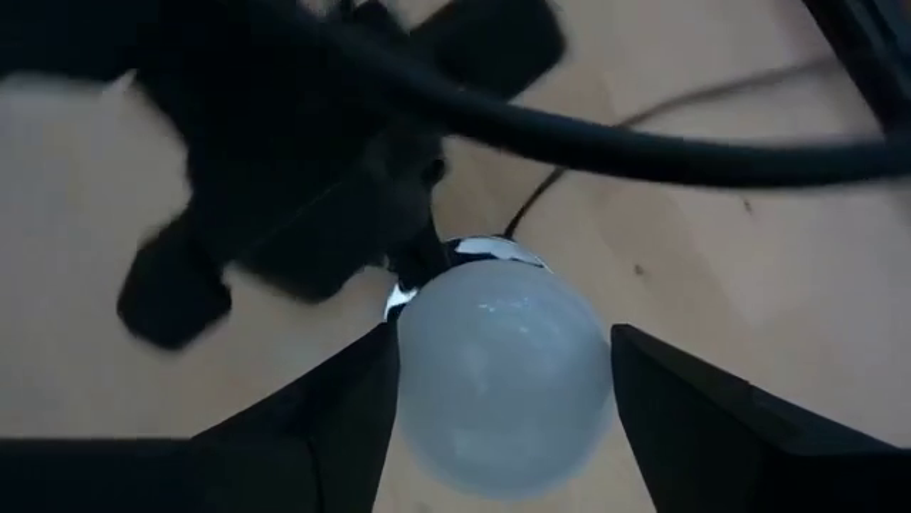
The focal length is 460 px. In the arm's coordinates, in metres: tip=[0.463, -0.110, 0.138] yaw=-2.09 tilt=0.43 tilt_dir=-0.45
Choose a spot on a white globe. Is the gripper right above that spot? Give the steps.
White globe: pixel (504, 386)
Where the gripper would land: (503, 337)
Error right in the image ≈ 0.000 m
Error up in the image ≈ -0.012 m
Image right, in the arm's axes = (cos(yaw), sin(yaw)) = (cos(-2.09), sin(-2.09)) = (-0.496, -0.868)
Image up, in the arm's axes = (-sin(yaw), cos(yaw)) = (0.868, -0.496)
Move = error right × image right + error up × image up = 0.000 × (-0.496, -0.868) + (-0.012) × (0.868, -0.496) = (-0.010, 0.006) m
New position = tip + move = (0.463, -0.110) + (-0.010, 0.006) = (0.453, -0.104) m
Distance to move = √((-0.010)² + 0.006²) = 0.012 m
Lined up (within 0.02 m)? 0.012 < 0.02, so yes
